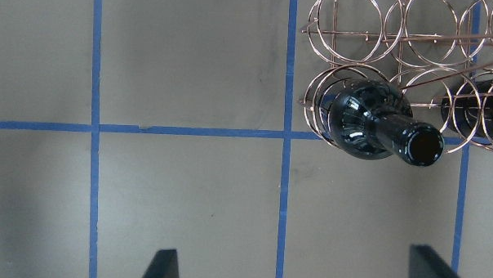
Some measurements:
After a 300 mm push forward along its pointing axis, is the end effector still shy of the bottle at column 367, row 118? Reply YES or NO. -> NO
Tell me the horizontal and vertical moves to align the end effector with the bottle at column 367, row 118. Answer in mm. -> Just 71 mm right and 41 mm up.
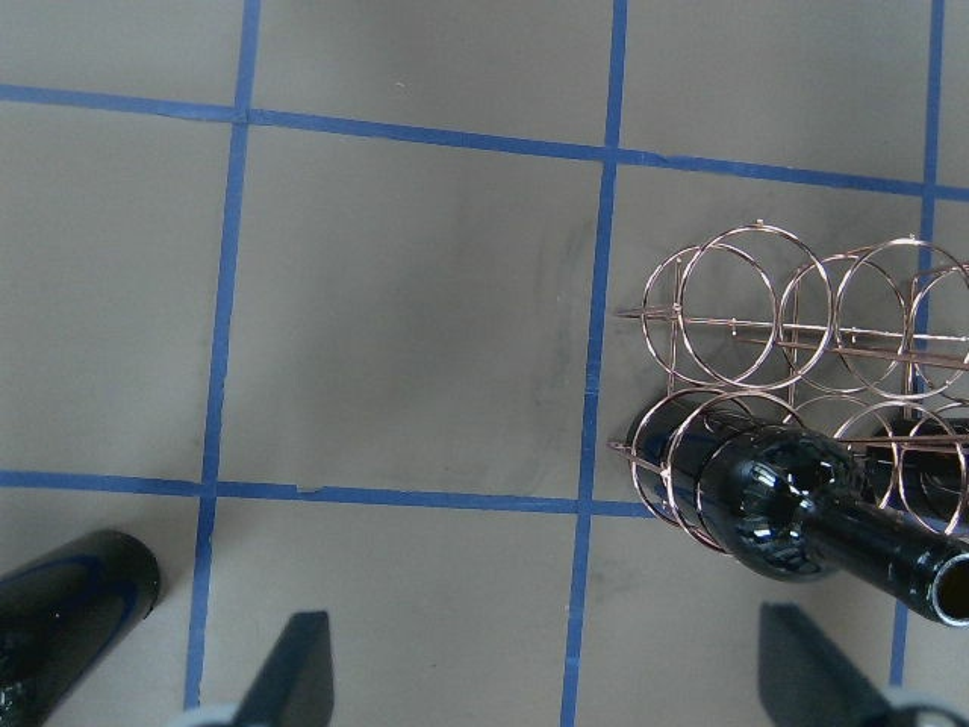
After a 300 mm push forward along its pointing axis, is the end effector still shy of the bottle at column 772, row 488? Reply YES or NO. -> NO
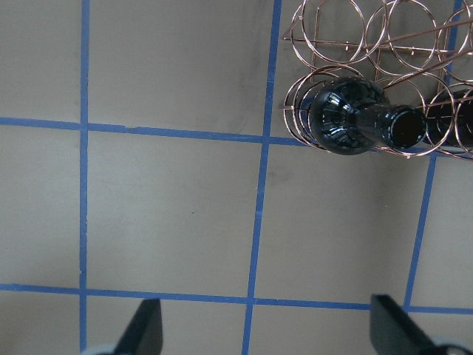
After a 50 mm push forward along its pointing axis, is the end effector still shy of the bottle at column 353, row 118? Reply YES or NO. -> YES
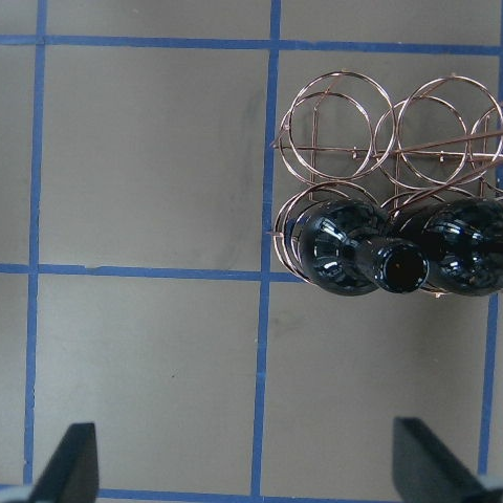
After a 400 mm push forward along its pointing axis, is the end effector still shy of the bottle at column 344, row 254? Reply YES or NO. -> NO
